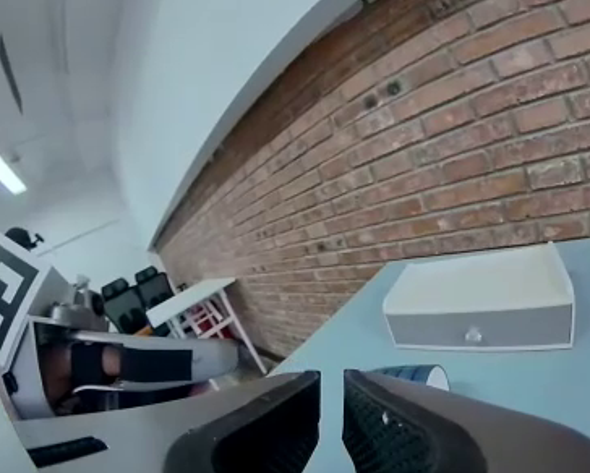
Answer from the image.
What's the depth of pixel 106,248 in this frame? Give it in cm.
Approx. 357.9 cm

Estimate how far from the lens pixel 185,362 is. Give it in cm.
Approx. 12.9 cm

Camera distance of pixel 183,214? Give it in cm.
Approx. 195.7 cm

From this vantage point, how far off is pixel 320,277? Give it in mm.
Approx. 964 mm

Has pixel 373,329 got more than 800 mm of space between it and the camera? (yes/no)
No

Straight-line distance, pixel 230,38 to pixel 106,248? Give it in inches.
Approx. 165.0 in

